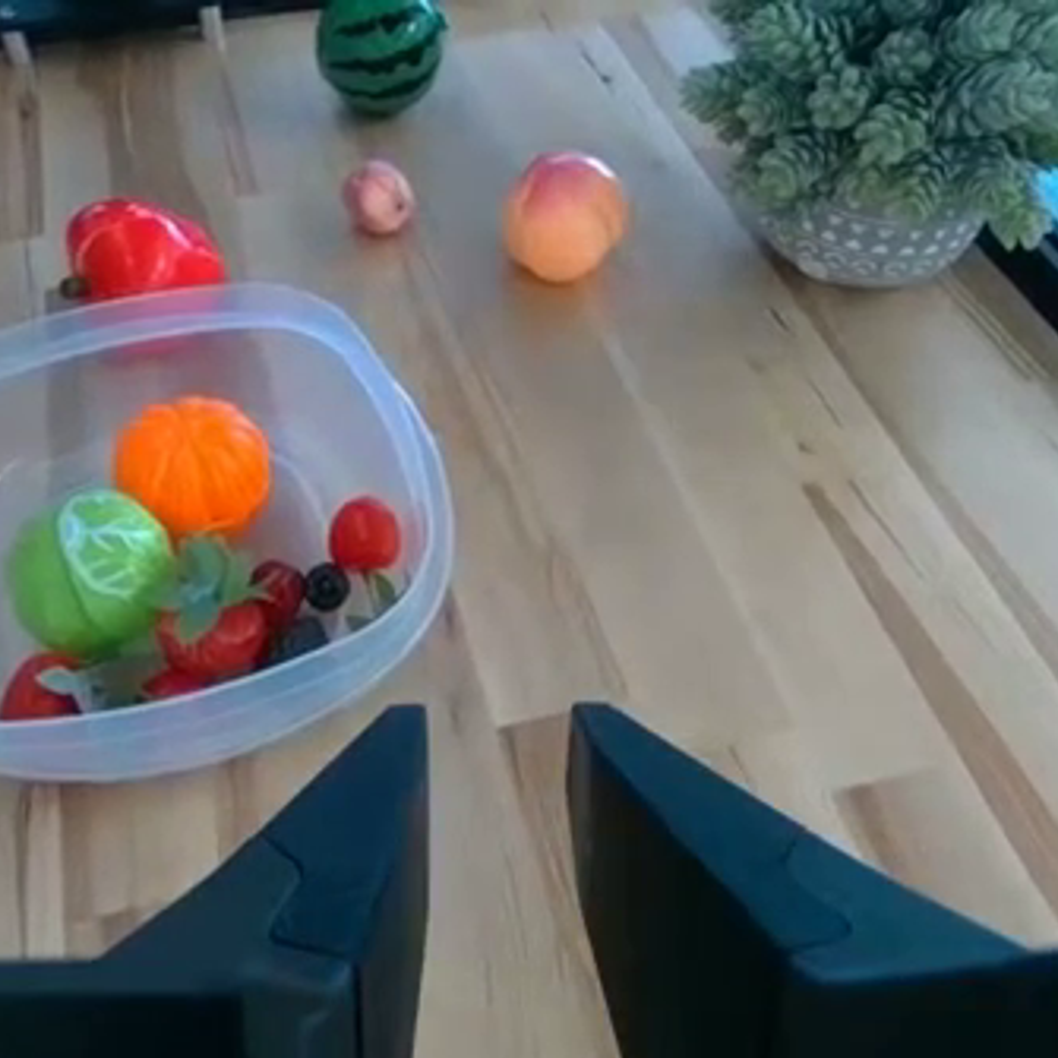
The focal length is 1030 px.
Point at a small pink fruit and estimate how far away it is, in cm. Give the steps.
Position in the image: (377, 191)
Opposite edges: (362, 165), (396, 233)
Apparent size = sqrt((396 - 362)^2 + (233 - 165)^2) = 76 px
True size: about 3.3 cm
Depth = focal length * true size / apparent size = 1030 * 3.3 / 76 = 44.7 cm
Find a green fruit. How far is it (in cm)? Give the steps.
Position in the image: (90, 557)
Opposite edges: (15, 614), (165, 532)
Apparent size = sqrt((165 - 15)^2 + (614 - 532)^2) = 171 px
True size: about 4.9 cm
Depth = focal length * true size / apparent size = 1030 * 4.9 / 171 = 29.5 cm
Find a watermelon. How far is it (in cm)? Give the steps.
Position in the image: (377, 61)
Opposite edges: (317, 58), (440, 58)
Apparent size = 440 - 317 = 123 px
True size: about 6.0 cm
Depth = focal length * true size / apparent size = 1030 * 6.0 / 123 = 50.2 cm
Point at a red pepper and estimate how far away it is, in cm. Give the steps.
Position in the image: (137, 251)
Opposite edges: (67, 249), (216, 249)
Apparent size = 216 - 67 = 149 px
True size: about 5.6 cm
Depth = focal length * true size / apparent size = 1030 * 5.6 / 149 = 38.7 cm
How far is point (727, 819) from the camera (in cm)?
7.7
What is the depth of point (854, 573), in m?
0.353
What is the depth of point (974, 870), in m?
0.290
